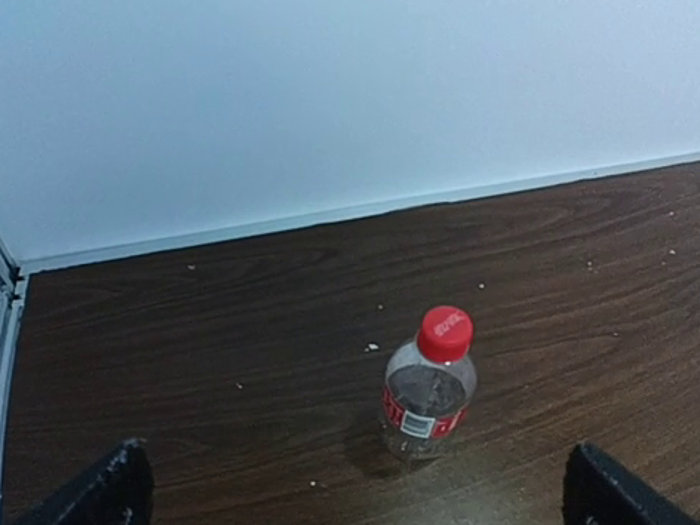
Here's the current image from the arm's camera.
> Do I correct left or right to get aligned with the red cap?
Pretty sure it's right.
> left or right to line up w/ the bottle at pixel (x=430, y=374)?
Right for the bottle at pixel (x=430, y=374).
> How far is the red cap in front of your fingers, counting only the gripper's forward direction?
Roughly 15.7 cm ahead of the tips.
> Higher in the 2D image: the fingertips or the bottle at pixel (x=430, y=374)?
The bottle at pixel (x=430, y=374) is higher in the 2D image.
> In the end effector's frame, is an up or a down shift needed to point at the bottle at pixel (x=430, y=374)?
Go down.
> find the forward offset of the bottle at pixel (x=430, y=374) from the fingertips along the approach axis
I'd say 16.5 cm.
